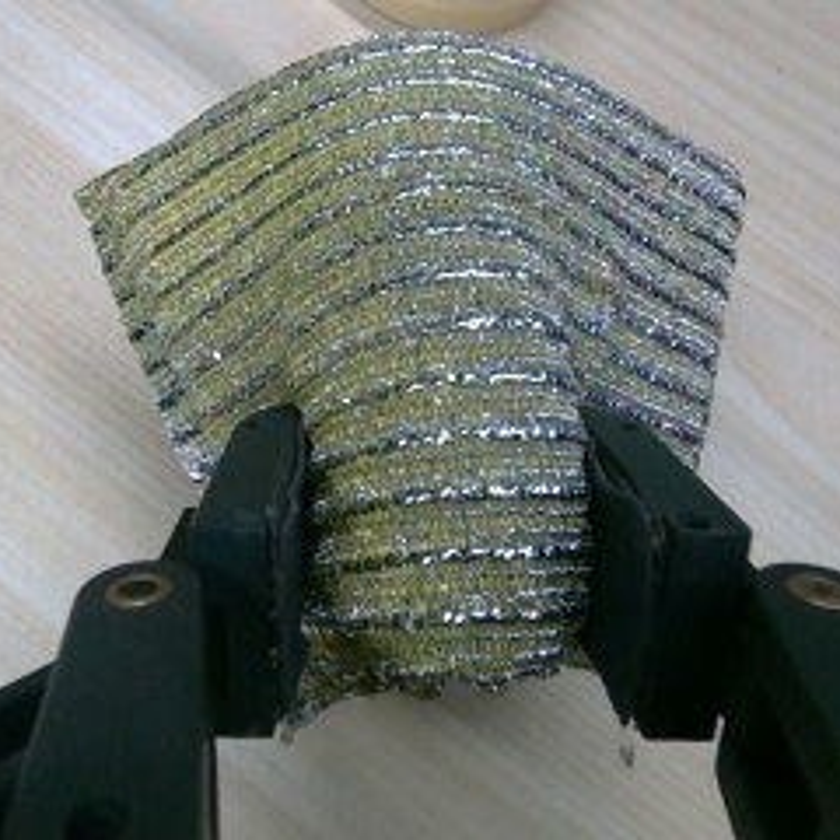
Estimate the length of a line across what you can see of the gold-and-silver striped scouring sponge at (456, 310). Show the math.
Physical size: about 8.2 cm
Endpoints: (347, 50), (584, 615)
Size in the image = sqrt((584 - 347)^2 + (615 - 50)^2) = 613 px
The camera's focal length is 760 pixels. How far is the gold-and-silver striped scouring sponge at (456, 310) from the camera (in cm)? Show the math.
Distance from the camera = focal length * physical size / size in the image = 760 * 8.2 / 613 = 10.2 cm
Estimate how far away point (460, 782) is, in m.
0.148
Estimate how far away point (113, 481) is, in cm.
15.6
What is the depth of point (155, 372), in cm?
11.6
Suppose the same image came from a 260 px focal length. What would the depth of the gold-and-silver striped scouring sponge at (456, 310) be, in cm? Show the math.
Distance from the camera = focal length * physical size / size in the image = 260 * 8.2 / 613 = 3.5 cm
